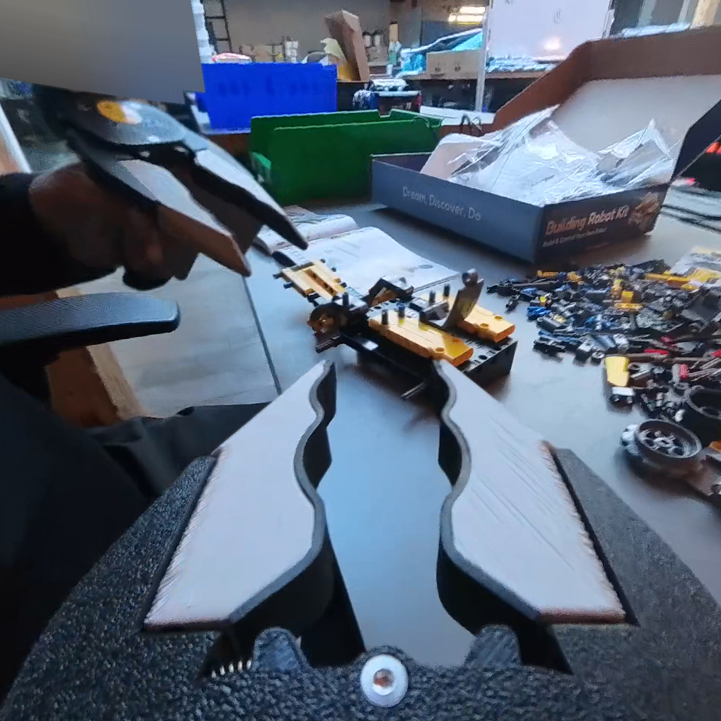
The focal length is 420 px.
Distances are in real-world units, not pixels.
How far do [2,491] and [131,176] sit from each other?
192 millimetres

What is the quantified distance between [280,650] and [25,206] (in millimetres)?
401

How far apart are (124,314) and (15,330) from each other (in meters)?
0.09

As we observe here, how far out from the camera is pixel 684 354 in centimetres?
29.7

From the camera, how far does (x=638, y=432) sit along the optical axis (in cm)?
21.5

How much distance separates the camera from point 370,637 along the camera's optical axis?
0.15m

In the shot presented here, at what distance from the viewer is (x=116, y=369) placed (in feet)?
3.86

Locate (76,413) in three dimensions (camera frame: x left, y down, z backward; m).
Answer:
(0.673, 0.137, -1.063)

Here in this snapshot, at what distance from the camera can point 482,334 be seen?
0.29 metres

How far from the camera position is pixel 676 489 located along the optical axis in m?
0.20

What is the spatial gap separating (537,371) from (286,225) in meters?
0.21

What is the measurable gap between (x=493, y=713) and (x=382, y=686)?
0.01 m

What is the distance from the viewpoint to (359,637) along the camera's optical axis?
0.506 feet

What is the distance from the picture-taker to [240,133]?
856 mm

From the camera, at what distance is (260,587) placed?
64 millimetres

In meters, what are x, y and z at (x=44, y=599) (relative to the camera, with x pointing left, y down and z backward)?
(0.149, 0.116, -0.201)

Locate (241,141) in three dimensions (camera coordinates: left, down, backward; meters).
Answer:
(0.212, -0.396, -0.860)

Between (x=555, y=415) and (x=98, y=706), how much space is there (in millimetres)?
256
